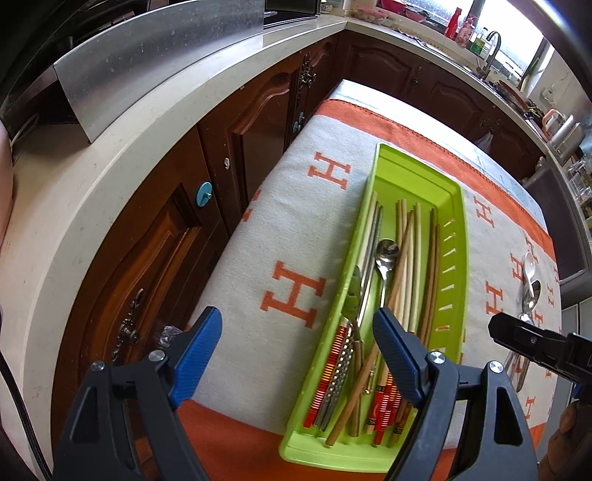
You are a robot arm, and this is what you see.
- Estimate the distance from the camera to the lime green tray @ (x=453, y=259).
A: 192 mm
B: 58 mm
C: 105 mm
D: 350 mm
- A
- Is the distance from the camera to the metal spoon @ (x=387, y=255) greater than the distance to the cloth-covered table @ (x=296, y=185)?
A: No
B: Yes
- A
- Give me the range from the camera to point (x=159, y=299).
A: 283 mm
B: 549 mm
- A
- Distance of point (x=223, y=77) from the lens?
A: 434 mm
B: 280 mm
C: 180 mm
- C
